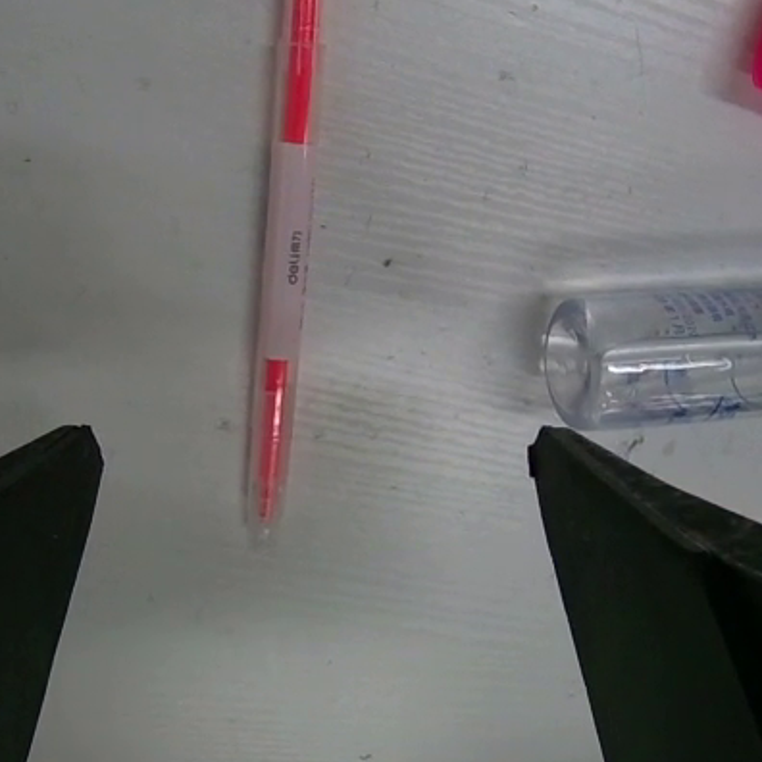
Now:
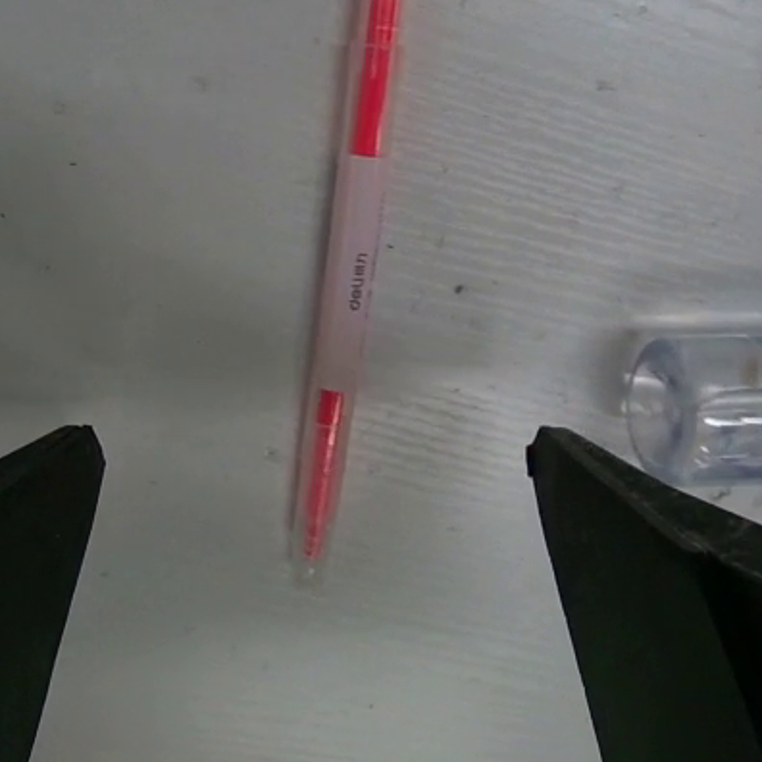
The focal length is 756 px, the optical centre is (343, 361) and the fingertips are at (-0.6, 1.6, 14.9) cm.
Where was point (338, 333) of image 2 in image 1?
[280, 306]
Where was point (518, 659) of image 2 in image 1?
[460, 608]
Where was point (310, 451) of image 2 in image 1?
[260, 418]
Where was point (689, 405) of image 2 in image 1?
[594, 355]
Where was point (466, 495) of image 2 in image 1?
[404, 455]
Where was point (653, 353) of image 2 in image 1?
[563, 312]
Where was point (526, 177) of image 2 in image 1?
[441, 160]
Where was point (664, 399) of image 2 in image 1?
[577, 355]
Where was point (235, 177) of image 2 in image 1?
[178, 167]
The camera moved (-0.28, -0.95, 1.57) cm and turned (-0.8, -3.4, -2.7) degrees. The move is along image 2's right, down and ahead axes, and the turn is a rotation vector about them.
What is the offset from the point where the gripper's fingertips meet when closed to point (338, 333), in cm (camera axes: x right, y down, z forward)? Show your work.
In image 1: (280, 306)
Lens distortion: small
With the camera's turn undone = (280, 306) rotated by (0.8, 3.4, 2.7) degrees = (328, 294)
Disparity in y = 294 − 333 = -39 px
Pixels from centre = 294 − 361 = -67 px
Depth = (focal length × move down − pixels from centre × move ahead) ÷ disparity = (756 × (-0.95) − (-67) × 1.57) ÷ (-39) = (-718.2 − (-105.19)) ÷ (-39) = -613.01 ÷ (-39) = 15.7 cm
Right of the camera = (x − centre x) × depth ÷ focal length = (338 − 343) × 15.7 ÷ 756 = -0.1 cm
Down from the camera = (y − centre y) × depth ÷ focal length = (333 − 361) × 15.7 ÷ 756 = -0.6 cm
From the fingertips = (right, down, depth) − fingertips = (-0.1, -0.6, 15.7) − (-0.6, 1.6, 14.9) = (0.5, -2.2, 0.8) cm
Is that point where the fingertips would close? no
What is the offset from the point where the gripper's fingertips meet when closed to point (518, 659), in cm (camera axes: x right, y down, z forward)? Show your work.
In image 1: (460, 608)
Lens distortion: small
With the camera's turn undone = (460, 608) rotated by (0.8, 3.4, 2.7) degrees = (494, 605)
Disparity in y = 605 − 659 = -54 px
Pixels from centre = 605 − 361 = 244 px
Depth = (focal length × move down − pixels from centre × move ahead) ÷ disparity = (756 × (-0.95) − 244 × 1.57) ÷ (-54) = (-718.2 − 383.08) ÷ (-54) = -1101.28 ÷ (-54) = 20.4 cm
Right of the camera = (x − centre x) × depth ÷ focal length = (518 − 343) × 20.4 ÷ 756 = 4.7 cm
Down from the camera = (y − centre y) × depth ÷ focal length = (659 − 361) × 20.4 ÷ 756 = 8.0 cm
From the fingertips = (right, down, depth) − fingertips = (4.7, 8.0, 20.4) − (-0.6, 1.6, 14.9) = (5.3, 6.4, 5.5) cm
Is that point where the fingertips would close? no
